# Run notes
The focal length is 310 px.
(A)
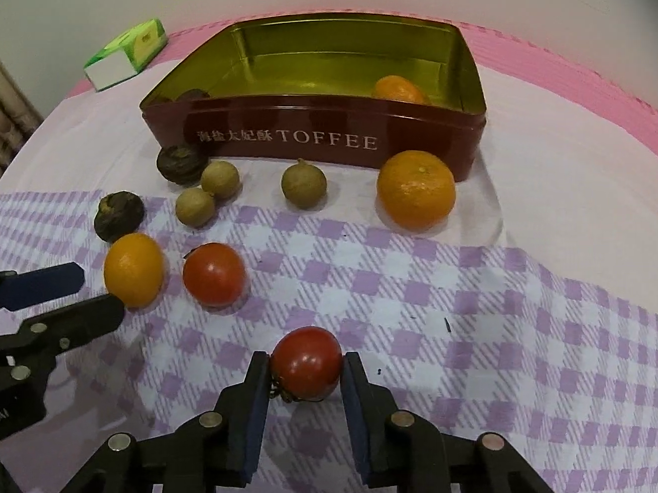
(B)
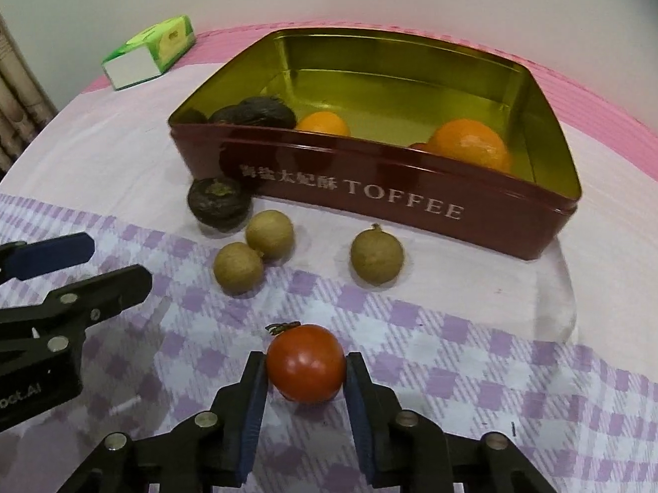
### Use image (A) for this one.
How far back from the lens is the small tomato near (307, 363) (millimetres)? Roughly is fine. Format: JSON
{"estimate_mm": 108}

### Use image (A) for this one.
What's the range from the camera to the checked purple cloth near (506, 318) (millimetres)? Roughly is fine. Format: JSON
{"estimate_mm": 117}

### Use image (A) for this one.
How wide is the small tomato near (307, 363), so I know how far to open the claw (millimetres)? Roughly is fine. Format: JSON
{"estimate_mm": 28}

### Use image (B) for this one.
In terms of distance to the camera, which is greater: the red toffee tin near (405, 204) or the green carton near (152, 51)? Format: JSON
{"estimate": "green carton"}

